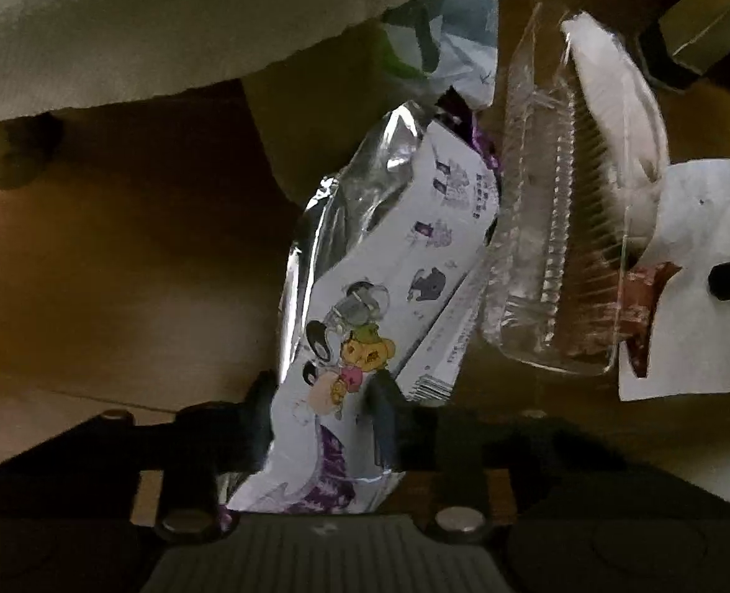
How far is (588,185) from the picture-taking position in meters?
0.198

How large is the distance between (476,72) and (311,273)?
12.5cm

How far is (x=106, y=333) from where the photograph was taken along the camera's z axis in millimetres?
183

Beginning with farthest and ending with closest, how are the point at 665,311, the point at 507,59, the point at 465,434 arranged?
1. the point at 507,59
2. the point at 665,311
3. the point at 465,434

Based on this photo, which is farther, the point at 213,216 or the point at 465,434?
the point at 213,216

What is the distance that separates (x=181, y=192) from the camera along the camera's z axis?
193 millimetres

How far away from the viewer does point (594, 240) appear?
19.3cm

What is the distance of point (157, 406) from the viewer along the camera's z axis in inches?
7.14

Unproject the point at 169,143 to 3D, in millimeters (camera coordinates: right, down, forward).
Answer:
(-90, -71, 195)

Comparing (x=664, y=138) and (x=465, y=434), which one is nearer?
(x=465, y=434)

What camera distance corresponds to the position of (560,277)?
0.196m

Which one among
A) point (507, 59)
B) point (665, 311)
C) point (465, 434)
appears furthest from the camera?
point (507, 59)

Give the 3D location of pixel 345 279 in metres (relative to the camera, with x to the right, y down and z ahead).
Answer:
(-0.006, -0.005, 0.142)

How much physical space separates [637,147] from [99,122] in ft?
0.853

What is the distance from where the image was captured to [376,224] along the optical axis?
14.3 cm

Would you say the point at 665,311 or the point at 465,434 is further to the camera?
the point at 665,311

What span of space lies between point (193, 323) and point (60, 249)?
0.078 meters

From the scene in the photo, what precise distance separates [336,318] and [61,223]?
14.7cm

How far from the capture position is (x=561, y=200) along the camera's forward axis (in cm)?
19.9

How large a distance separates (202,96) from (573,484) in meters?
0.215

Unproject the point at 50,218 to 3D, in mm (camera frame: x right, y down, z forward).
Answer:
(-150, -36, 185)

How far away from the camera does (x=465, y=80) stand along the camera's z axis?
0.617 ft

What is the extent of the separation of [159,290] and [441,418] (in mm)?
141
